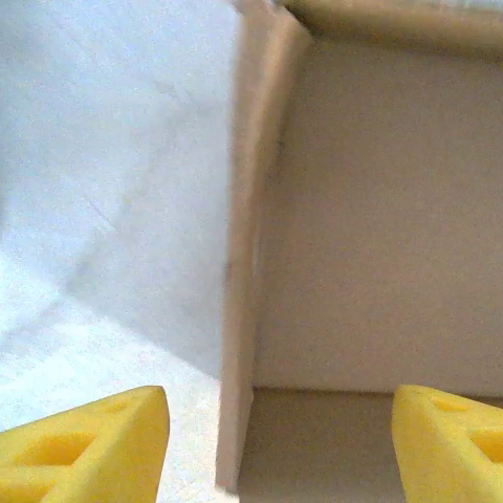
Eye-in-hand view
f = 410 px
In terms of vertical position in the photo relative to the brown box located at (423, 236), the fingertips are further down.
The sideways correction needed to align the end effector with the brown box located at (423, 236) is 0.069 meters to the right.
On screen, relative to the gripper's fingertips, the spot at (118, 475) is lower.
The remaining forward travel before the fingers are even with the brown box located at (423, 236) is 0.110 meters.
